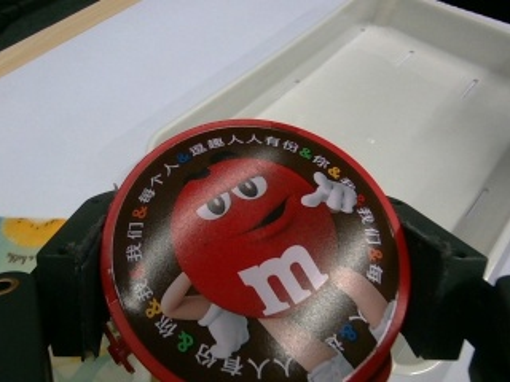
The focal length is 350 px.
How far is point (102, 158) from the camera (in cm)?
28.1
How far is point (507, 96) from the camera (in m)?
0.312
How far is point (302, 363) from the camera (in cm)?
6.6
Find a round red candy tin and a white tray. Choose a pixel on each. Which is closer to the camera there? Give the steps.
Round red candy tin: at (255, 269), depth ≈ 7.3 cm
White tray: at (404, 80), depth ≈ 32.5 cm
Compare the depths: 7.3 < 32.5
Closer: round red candy tin
